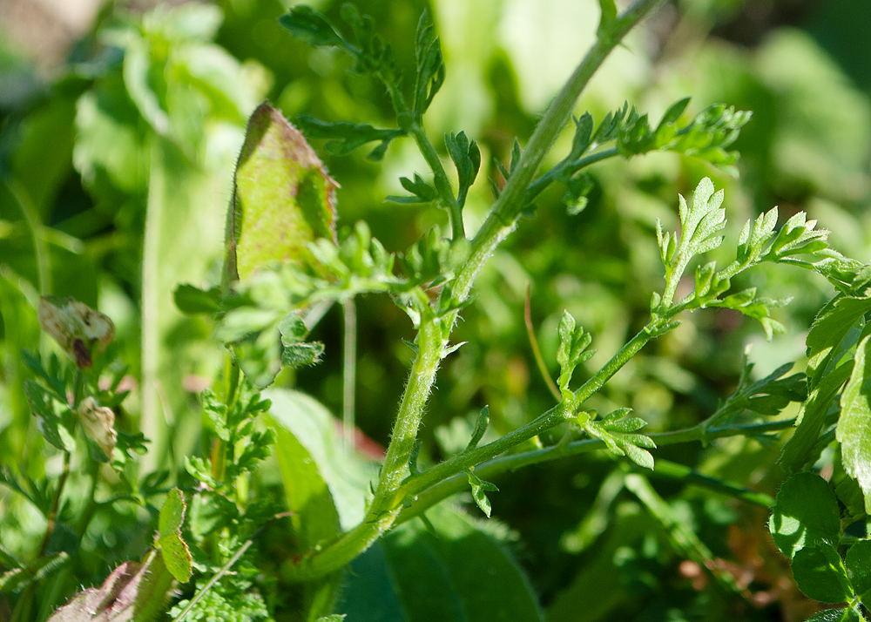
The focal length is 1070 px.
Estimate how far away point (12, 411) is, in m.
0.210
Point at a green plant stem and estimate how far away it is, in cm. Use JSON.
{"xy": [569, 450], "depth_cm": 15.1}
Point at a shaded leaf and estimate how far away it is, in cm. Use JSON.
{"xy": [804, 514], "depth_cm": 15.3}
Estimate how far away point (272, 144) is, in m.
0.156
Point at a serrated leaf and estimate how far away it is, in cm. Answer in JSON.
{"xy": [276, 197], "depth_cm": 15.7}
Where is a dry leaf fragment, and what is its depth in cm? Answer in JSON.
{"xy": [76, 327], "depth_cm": 15.7}
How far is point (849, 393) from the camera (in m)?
0.143
